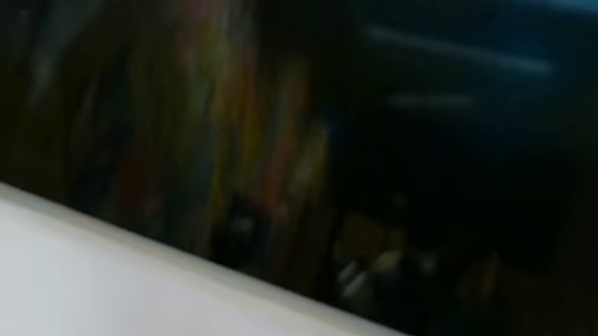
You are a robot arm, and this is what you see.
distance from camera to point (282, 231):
77.1cm.
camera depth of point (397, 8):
79.6cm.
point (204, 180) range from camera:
79.8cm.
